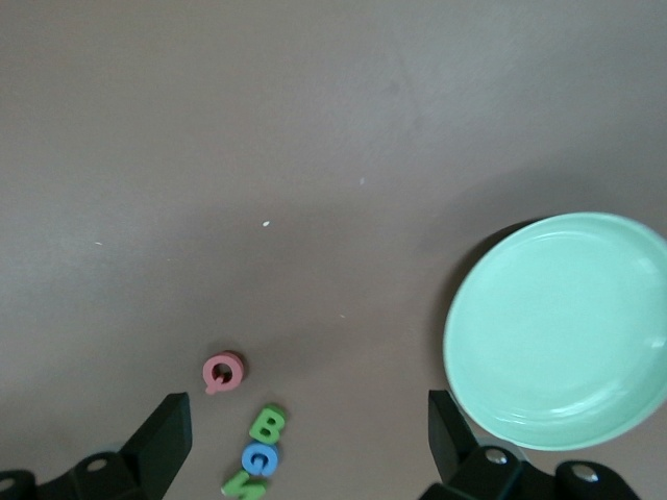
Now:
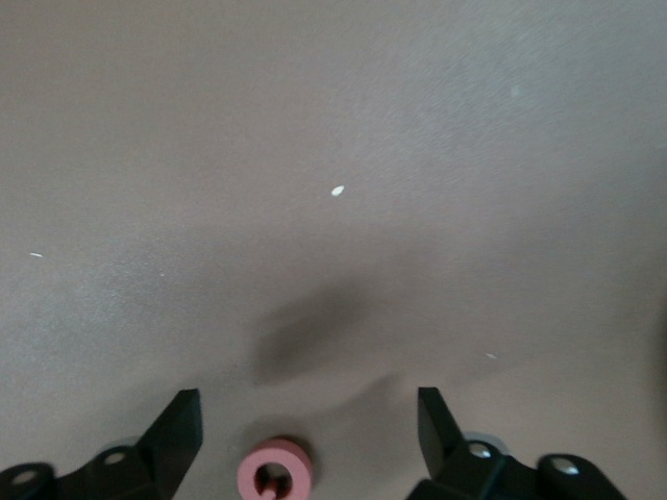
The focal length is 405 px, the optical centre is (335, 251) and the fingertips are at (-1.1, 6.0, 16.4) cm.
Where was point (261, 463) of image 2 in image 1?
[216, 363]
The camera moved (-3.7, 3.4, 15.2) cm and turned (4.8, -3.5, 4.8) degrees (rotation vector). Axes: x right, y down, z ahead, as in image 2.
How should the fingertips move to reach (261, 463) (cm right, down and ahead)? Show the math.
Match in image 1: (216, 363)
Lens distortion: small
With the camera's turn undone = (216, 363) rotated by (-4.8, 3.5, -4.8) degrees = (251, 407)
Parallax in y = 407 − 463 = -56 px
Pixels from centre = 407 − 251 = 156 px
Depth = (focal length × move down − pixels from centre × move ahead) ÷ parallax = (405 × 3.4 − 156 × 15.2) ÷ (-56) = (1377 − 2371.2) ÷ (-56) = -994.2 ÷ (-56) = 17.8 cm
Right of the camera ≈ -3.3 cm
Down from the camera ≈ 9.5 cm
Offset = (right, down, depth) − fingertips = (-3.3, 9.5, 17.8) − (-1.1, 6.0, 16.4) = (-2.2, 3.5, 1.4) cm
Would the fingertips close on that exact spot? no
